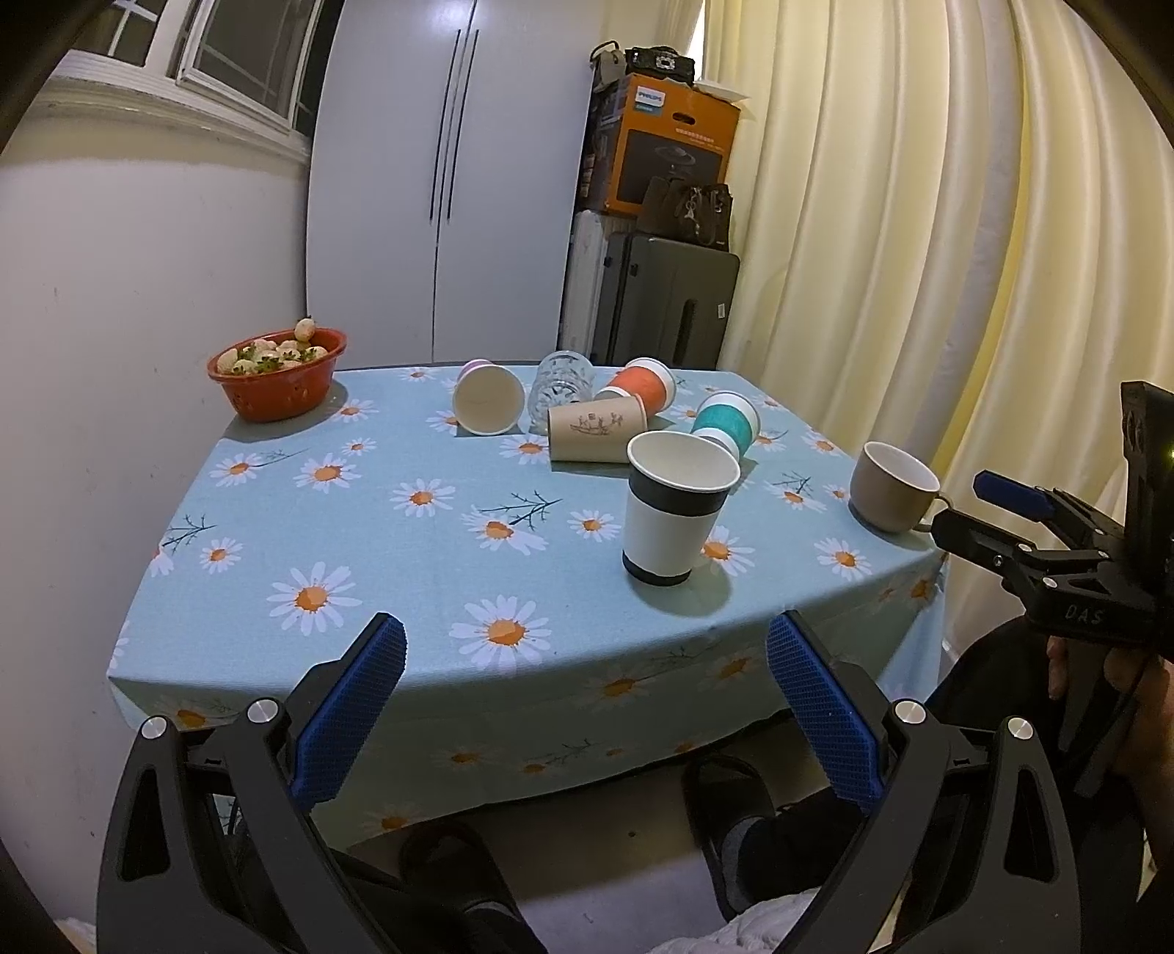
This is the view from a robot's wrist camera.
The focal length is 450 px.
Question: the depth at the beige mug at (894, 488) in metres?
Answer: 0.380

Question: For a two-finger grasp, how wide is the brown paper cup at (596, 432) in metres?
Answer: 0.058

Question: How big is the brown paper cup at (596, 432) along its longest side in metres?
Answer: 0.089

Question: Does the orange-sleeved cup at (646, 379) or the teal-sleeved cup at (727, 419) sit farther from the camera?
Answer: orange-sleeved cup

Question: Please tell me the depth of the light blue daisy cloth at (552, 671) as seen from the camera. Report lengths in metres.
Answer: 0.251

